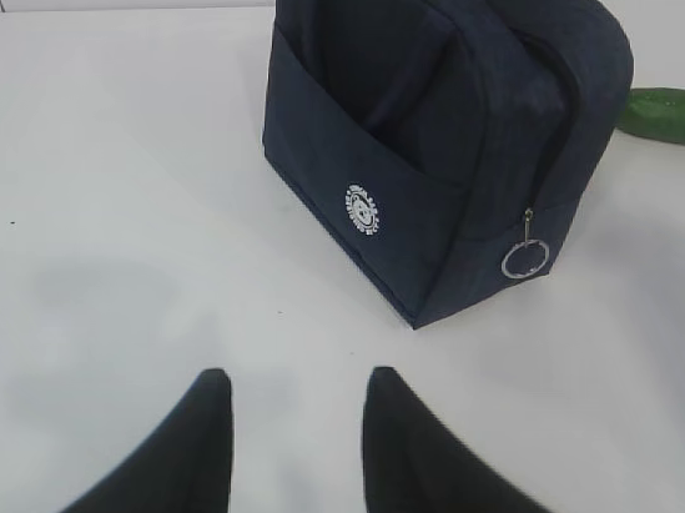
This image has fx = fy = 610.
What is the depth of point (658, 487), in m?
0.338
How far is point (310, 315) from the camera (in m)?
0.409
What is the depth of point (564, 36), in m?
0.299
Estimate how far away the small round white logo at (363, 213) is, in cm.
39.1
